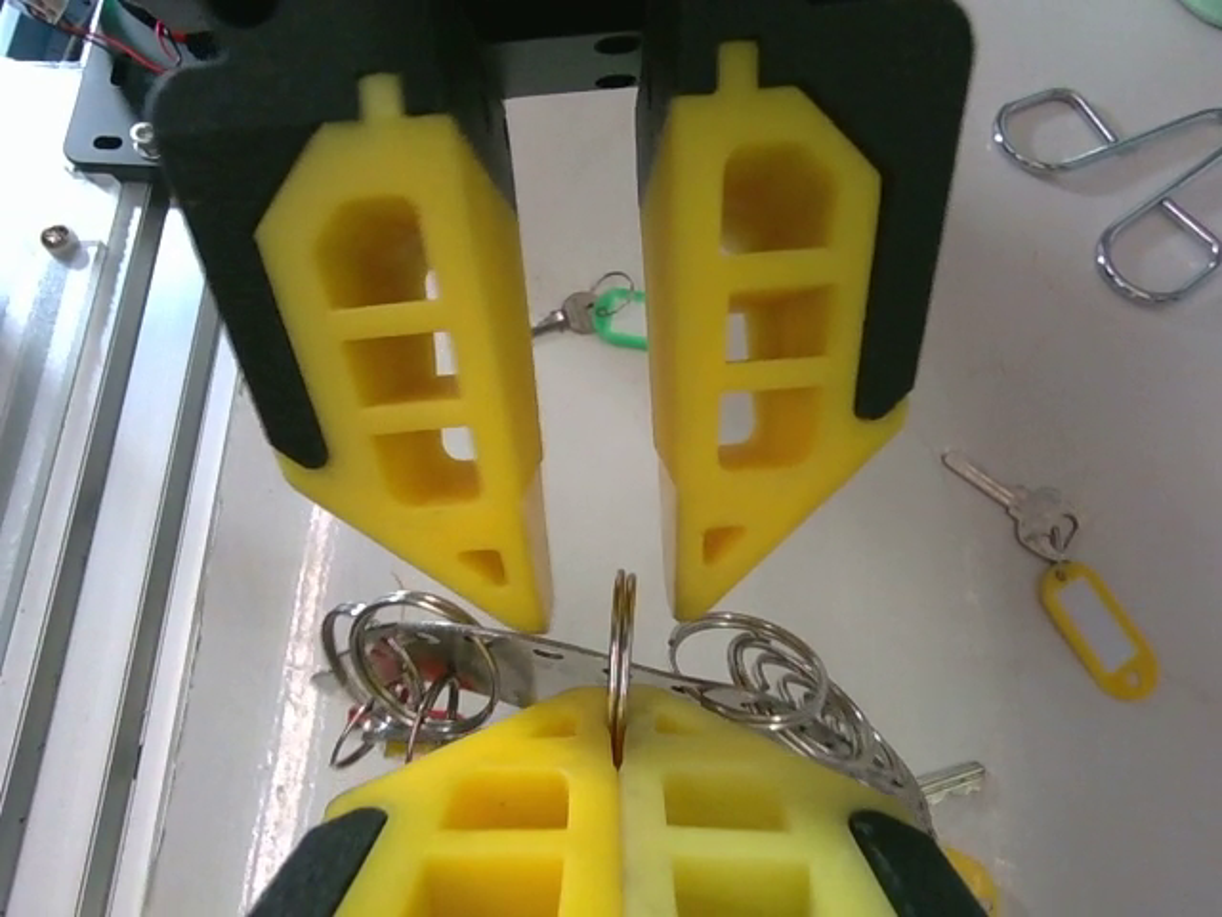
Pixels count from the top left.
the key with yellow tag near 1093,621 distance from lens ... 25.0 centimeters.
